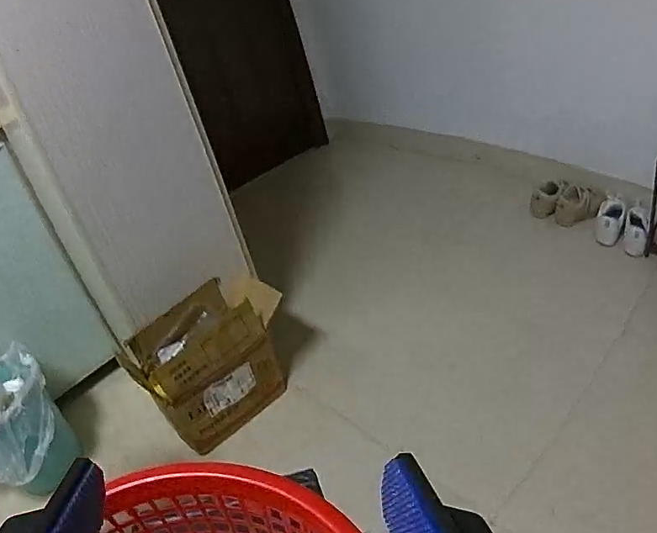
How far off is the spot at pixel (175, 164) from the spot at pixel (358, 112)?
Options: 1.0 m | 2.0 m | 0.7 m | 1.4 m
1.4 m

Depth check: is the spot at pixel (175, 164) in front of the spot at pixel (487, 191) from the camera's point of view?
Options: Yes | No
Yes

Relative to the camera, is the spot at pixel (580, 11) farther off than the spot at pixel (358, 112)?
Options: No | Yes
No

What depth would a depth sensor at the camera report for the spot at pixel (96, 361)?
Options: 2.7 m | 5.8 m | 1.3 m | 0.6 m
1.3 m

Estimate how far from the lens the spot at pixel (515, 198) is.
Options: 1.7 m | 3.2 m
1.7 m

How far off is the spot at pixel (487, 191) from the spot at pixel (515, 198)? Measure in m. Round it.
0.1 m.

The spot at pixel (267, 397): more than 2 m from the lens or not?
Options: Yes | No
No

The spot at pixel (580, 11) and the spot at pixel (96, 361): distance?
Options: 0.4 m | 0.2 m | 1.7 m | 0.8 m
1.7 m

